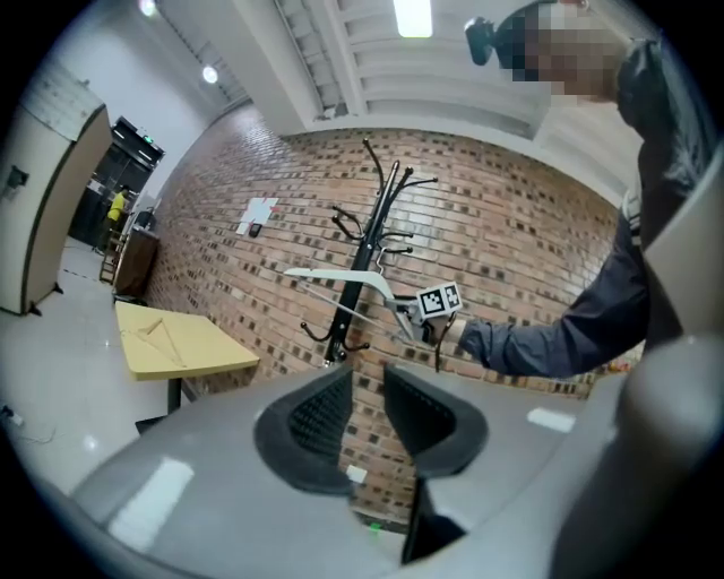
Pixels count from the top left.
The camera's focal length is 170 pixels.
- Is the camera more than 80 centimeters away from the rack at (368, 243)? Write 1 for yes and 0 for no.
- 0
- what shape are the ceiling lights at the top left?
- round
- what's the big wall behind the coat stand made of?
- bricks
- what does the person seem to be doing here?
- handling a hanger at a coat stand
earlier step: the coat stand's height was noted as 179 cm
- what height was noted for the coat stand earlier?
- the coat stand's height was noted as 179 cm.
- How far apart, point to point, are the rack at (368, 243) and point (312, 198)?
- Around 67.5 centimeters
